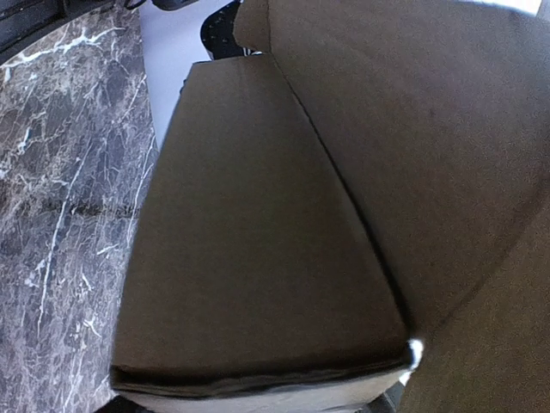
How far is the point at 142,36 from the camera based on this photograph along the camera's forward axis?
0.502 metres

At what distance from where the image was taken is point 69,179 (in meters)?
0.328

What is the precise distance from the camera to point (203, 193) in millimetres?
74

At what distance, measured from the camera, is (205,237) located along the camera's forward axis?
0.063 meters

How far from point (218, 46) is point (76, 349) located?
0.442 metres

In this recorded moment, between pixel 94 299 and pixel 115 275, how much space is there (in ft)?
0.289

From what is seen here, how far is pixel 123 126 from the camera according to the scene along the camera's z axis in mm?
488

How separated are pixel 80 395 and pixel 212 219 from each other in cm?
45.7

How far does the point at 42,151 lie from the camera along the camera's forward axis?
0.263 metres

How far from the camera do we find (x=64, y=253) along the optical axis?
32.2cm

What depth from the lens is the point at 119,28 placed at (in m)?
0.392

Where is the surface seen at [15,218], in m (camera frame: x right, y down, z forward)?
(-0.256, 0.011, 0.225)

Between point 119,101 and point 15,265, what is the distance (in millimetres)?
336

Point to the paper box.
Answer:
[258, 215]

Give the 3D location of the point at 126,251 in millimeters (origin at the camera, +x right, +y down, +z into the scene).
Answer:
(-284, 90, 547)

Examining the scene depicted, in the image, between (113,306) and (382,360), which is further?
(113,306)

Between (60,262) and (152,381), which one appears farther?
(60,262)

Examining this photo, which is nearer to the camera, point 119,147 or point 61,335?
point 61,335
